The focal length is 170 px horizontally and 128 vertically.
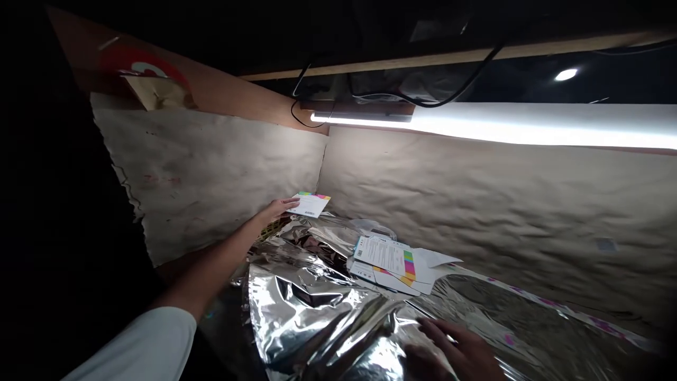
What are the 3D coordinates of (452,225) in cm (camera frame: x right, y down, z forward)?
(42.3, 16.2, 57.5)

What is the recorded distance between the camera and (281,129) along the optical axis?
498 mm

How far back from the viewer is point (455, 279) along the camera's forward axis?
1.767 feet

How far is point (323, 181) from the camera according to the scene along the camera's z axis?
2.621ft

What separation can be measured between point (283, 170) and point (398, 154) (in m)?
0.404

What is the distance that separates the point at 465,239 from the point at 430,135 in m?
0.476

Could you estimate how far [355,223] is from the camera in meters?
0.739

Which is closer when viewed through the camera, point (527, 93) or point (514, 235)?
point (527, 93)

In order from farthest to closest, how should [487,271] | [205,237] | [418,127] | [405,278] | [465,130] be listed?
[487,271]
[405,278]
[205,237]
[418,127]
[465,130]

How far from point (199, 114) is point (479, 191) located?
75.6 centimetres

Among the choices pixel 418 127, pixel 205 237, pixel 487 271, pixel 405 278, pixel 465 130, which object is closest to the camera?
pixel 465 130

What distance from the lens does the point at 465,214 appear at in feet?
1.804

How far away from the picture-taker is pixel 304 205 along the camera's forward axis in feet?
1.870

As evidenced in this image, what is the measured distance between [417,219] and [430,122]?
449 mm

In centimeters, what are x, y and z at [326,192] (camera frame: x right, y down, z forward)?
(-2.1, 1.3, 80.7)

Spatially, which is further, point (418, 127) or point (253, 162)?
point (253, 162)

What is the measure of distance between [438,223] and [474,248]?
0.149m

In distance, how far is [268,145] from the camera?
1.572 ft

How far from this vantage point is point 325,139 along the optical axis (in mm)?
696

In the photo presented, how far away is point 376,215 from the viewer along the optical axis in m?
0.700

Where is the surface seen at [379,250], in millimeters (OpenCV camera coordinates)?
(174, 284, 593)

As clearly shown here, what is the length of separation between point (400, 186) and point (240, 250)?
22.12 inches
